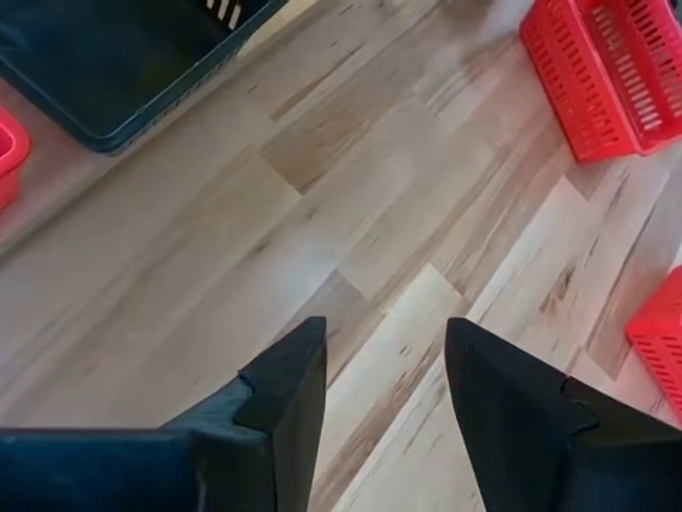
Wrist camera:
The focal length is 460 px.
### Moving the black basket at pixel (139, 47) away from the photo's centre by pulling: which side is the puller on, right or left?
Left

### Suppose a half-photo thumbnail must exclude the red basket at pixel (654, 108). Which half, right or left, should it show?
Left

